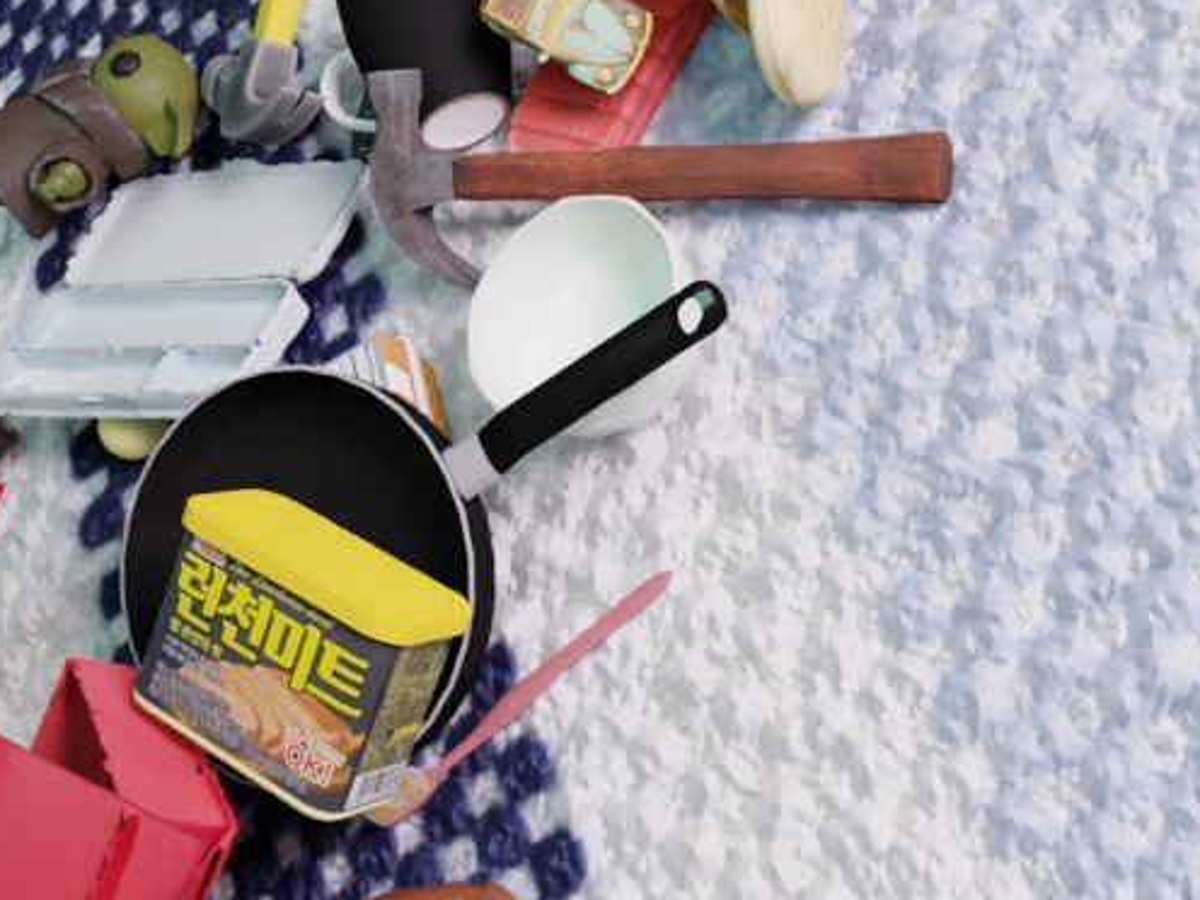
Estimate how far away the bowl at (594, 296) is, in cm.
104.9
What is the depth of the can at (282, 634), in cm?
100.6
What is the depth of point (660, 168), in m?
1.060
